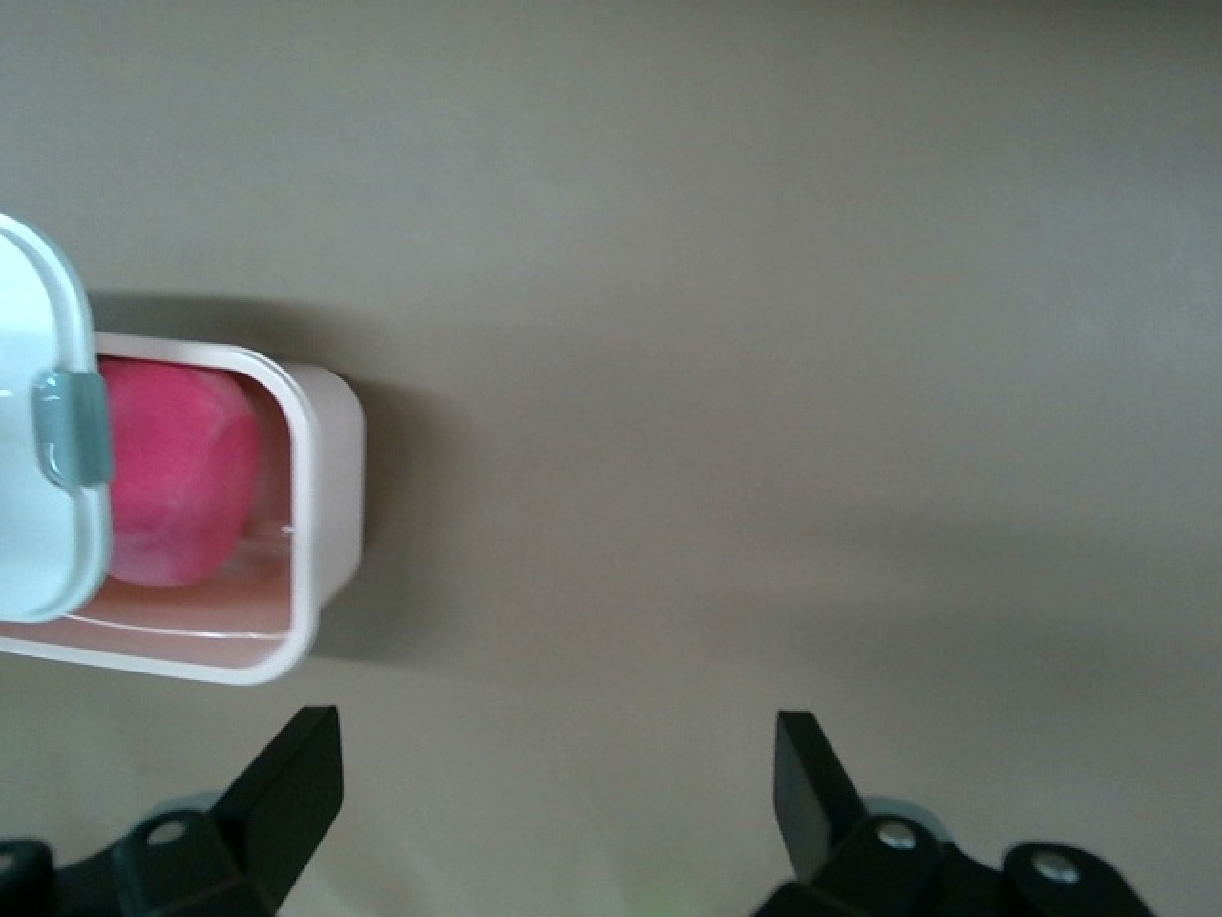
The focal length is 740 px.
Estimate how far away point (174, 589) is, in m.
0.540
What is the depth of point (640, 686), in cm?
63.4
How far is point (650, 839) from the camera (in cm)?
66.1
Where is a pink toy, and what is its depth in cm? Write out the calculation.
Position in the image: (184, 425)
Edges: (178, 366), (188, 583)
Apparent span = sqrt((188 - 178)**2 + (583 - 366)**2) = 217 px
True span ~ 15.1 cm
Distance = focal length * true span / apparent span = 740 * 15.1 / 217 = 51.5 cm
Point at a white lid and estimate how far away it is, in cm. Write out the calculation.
Position in the image: (52, 396)
Edges: (55, 249), (55, 616)
Apparent span = 616 - 249 = 367 px
True span ~ 21.7 cm
Distance = focal length * true span / apparent span = 740 * 21.7 / 367 = 43.8 cm
